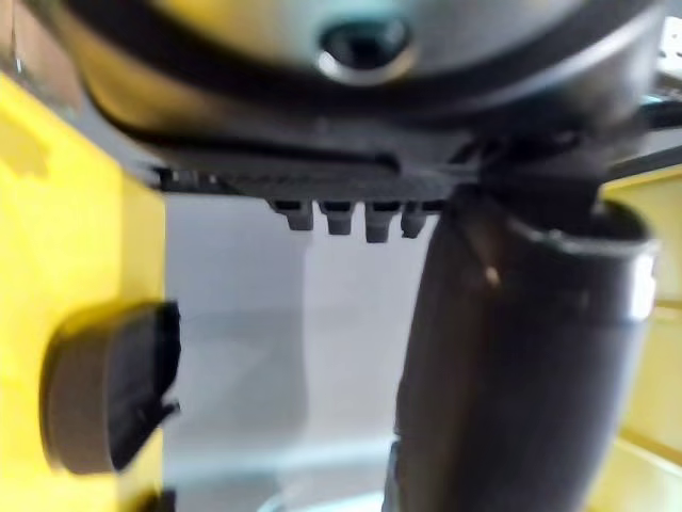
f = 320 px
- So how far away from us is the point at pixel (x=107, y=388) in this picture? (in centimetres) Format: JSON
- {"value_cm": 25.6}
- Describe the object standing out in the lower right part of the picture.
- It is a dark, smooth, roughly cylindrical object with a shiny rim near its top.
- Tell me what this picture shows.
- A blurry close-up shows dark, rounded parts above a pale grey surface, with yellow surfaces on the left and right and a black piece attached to the left one.
- how far apart the surface at (x=294, y=290) and the surface at (x=498, y=264)
(in centimetres) Format: JSON
- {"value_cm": 71.1}
- Judging from the image, how far is the surface at (x=614, y=397) from the point at pixel (x=107, y=388)? (in centimetres) Format: JSON
- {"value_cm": 32.6}
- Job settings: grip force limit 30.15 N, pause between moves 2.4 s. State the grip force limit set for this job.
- The grip force limit is 30.15 N.
- Camera distance of the surface at (x=498, y=264)? (in centimetres) Format: JSON
- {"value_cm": 4.5}
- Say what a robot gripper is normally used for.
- Grasping and moving objects
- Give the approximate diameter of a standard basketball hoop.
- About 46 cm (18 inches)
